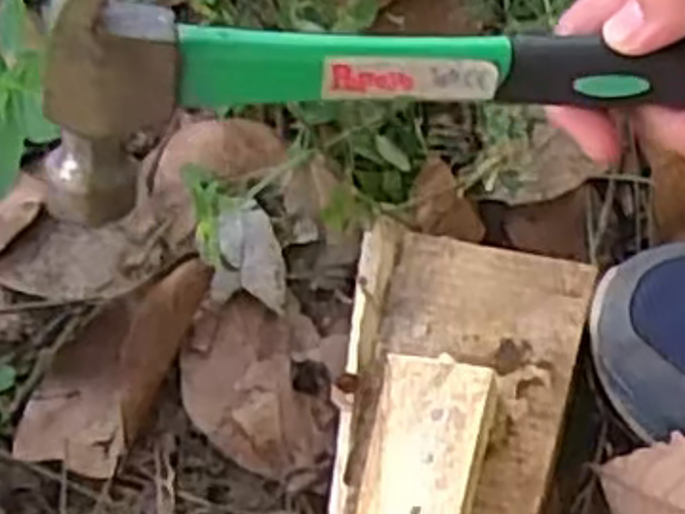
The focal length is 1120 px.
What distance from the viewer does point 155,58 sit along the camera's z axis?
291mm

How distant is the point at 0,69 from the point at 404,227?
0.199m

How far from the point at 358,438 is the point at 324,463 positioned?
2.3cm

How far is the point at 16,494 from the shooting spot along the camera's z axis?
49.9 centimetres

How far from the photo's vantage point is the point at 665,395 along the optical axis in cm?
45.9

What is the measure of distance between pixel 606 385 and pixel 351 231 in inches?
5.39

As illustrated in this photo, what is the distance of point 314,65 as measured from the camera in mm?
303

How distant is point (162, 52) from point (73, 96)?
2.5 centimetres

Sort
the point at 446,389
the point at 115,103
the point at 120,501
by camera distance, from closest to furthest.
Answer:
the point at 115,103
the point at 446,389
the point at 120,501

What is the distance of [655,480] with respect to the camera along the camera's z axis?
17.98 inches

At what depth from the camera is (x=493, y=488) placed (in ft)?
1.489

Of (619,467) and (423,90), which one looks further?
(619,467)

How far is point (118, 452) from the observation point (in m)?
0.506

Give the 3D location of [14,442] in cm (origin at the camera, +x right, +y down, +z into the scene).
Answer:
(-13.7, 7.7, 50.3)

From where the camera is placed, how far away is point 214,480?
502mm

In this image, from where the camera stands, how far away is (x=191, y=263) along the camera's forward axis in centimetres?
51.1

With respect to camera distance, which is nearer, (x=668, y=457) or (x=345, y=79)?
(x=345, y=79)

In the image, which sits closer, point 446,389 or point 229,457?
point 446,389

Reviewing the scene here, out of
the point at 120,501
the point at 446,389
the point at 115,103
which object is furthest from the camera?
the point at 120,501

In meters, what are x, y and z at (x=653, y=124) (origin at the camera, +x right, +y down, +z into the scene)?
(0.097, -0.041, 0.340)

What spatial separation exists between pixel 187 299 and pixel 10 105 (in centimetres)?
15.5

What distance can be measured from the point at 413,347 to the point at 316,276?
0.066 metres

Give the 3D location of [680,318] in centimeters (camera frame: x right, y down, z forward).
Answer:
(14.2, 2.6, 46.3)
